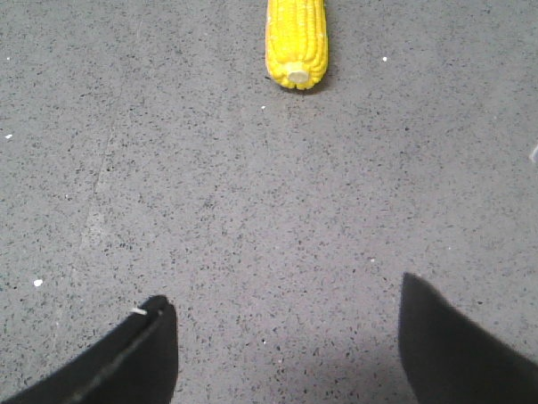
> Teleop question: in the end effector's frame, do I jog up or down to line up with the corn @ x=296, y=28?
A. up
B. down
A
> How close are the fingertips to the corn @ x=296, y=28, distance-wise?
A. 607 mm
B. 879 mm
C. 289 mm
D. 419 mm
C
